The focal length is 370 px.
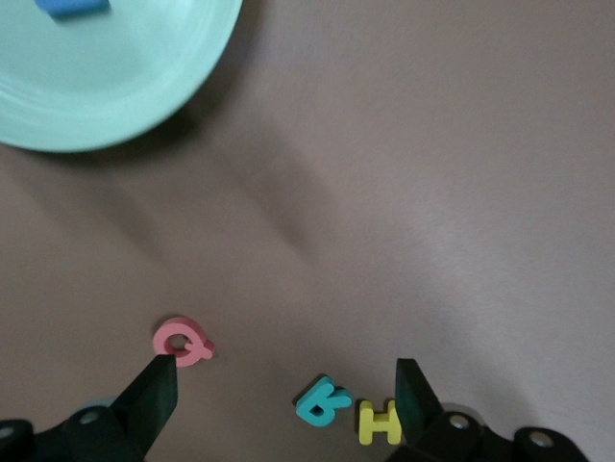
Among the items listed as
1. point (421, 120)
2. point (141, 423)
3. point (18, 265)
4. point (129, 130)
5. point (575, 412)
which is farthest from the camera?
point (575, 412)

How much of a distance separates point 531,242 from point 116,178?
0.830 feet

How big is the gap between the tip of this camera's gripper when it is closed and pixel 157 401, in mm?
55

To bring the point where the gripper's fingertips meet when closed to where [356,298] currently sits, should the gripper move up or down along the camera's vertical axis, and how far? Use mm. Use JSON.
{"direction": "up", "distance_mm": 22}

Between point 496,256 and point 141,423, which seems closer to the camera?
point 141,423

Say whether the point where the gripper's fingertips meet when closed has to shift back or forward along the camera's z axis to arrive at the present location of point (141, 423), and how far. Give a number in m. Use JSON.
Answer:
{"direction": "back", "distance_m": 0.044}

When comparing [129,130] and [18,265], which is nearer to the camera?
[129,130]

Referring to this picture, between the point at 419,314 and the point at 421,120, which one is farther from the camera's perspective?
the point at 419,314

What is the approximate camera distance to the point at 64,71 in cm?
19.2

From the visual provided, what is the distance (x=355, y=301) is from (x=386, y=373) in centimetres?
6.0

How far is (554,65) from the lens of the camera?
0.201 metres

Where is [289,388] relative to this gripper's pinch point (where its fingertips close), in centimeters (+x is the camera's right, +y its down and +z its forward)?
(-0.4, 4.4, 9.3)

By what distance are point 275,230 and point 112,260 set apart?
10.3 cm

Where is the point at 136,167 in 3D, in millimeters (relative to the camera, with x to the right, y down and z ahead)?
(-100, -39, 213)

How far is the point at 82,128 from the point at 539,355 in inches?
12.32

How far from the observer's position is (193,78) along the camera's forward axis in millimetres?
175

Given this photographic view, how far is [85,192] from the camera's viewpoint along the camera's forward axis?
21.7 cm

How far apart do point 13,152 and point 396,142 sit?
0.217 meters

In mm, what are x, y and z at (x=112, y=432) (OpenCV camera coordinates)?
(-51, 51, 96)

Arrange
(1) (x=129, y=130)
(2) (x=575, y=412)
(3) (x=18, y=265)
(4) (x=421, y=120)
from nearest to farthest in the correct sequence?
(1) (x=129, y=130)
(4) (x=421, y=120)
(3) (x=18, y=265)
(2) (x=575, y=412)

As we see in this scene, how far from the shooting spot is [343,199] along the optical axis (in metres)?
0.220

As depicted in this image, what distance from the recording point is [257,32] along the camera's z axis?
7.63 inches

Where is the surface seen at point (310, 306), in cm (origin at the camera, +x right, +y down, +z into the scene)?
(0.0, 4.6, 24.0)

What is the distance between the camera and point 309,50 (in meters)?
0.197

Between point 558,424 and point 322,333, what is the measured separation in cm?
19.0

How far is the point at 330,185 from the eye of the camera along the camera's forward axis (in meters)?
0.218

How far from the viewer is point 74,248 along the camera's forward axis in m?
0.226
